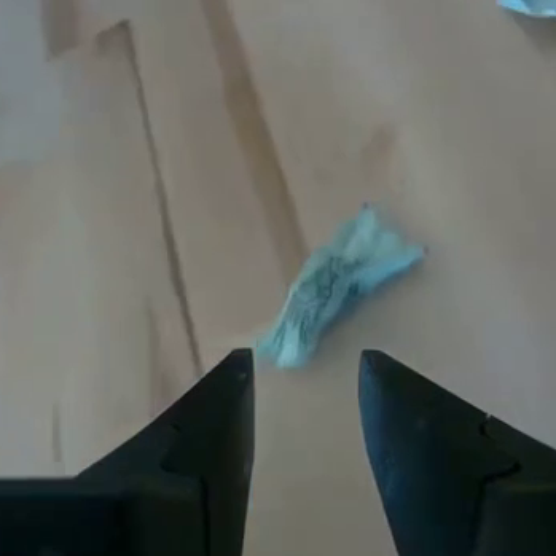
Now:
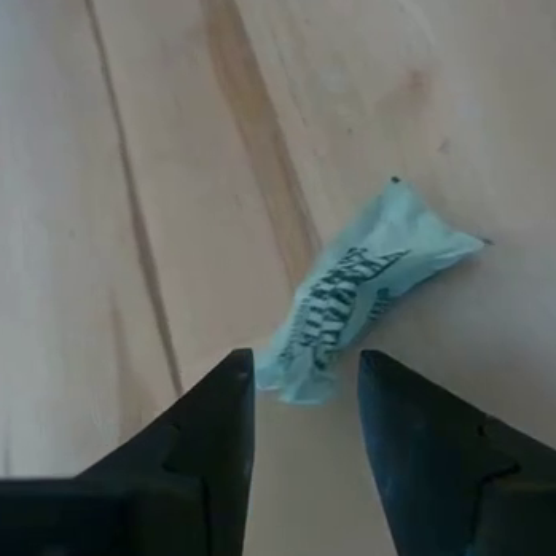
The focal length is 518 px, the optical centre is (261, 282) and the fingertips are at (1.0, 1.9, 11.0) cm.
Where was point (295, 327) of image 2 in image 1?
[287, 313]
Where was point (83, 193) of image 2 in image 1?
[126, 218]
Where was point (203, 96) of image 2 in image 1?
[224, 145]
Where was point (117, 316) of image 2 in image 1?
[150, 312]
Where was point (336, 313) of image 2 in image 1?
[317, 302]
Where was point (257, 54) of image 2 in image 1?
[266, 115]
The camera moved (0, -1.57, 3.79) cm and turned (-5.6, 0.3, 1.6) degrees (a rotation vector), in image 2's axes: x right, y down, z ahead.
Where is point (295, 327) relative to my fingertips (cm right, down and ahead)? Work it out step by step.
In image 1: (287, 313)
Lens distortion: small
Corrected for the turn = (287, 313) rotated by (5.6, -0.3, -1.6) degrees = (284, 262)
Parallax in y = 262 - 327 = -65 px
Pixels from centre = 262 - 282 = -20 px
Depth = (focal length * move down - pixels from centre * move ahead) / parallax = (518 * (-1.57) - (-20) * 3.79) / (-65) = (-813.26 - (-75.8)) / (-65) = -737.46 / (-65) = 11.3 cm
Right of the camera = (x - centre x) * depth / focal length = (295 - 261) * 11.3 / 518 = 0.7 cm
Down from the camera = (y - centre y) * depth / focal length = (327 - 282) * 11.3 / 518 = 1.0 cm
Offset = (right, down, depth) - fingertips = (0.7, 1.0, 11.3) - (1.0, 1.9, 11.0) = (-0.3, -0.9, 0.3) cm
Between the fingers? maybe
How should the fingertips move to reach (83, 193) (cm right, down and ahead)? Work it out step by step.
In image 1: (126, 218)
Lens distortion: small
Corrected for the turn = (126, 218) rotated by (5.6, -0.3, -1.6) degrees = (118, 170)
Parallax in x = 118 - 83 = 35 px
Pixels from centre = 118 - 261 = -143 px
Depth = (focal length * move right - pixels from centre * move ahead) / parallax = (518 * 0 - (-143) * 3.79) / 35 = (0 - (-541.97)) / 35 = 541.97 / 35 = 15.5 cm
Right of the camera = (x - centre x) * depth / focal length = (83 - 261) * 15.5 / 518 = -5.3 cm
Down from the camera = (y - centre y) * depth / focal length = (193 - 282) * 15.5 / 518 = -2.7 cm
Offset = (right, down, depth) - fingertips = (-5.3, -2.7, 15.5) - (1.0, 1.9, 11.0) = (-6.3, -4.6, 4.5) cm
Between the fingers? no
